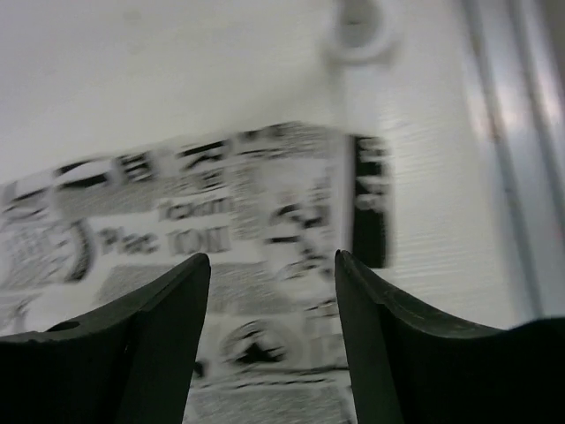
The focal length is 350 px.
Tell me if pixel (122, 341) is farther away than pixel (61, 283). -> no
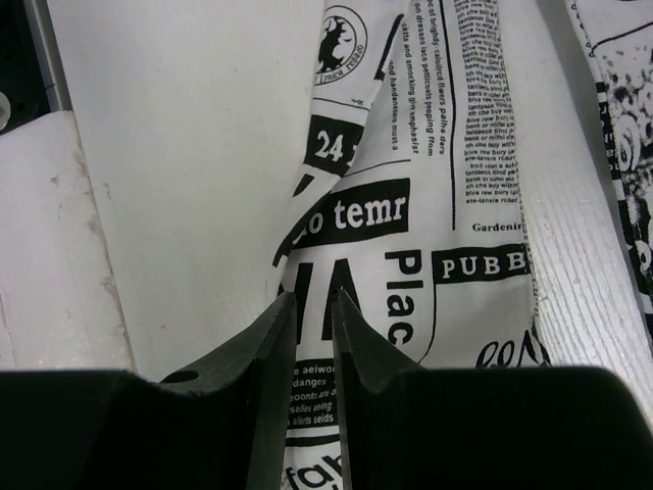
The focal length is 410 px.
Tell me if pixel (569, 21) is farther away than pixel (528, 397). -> yes
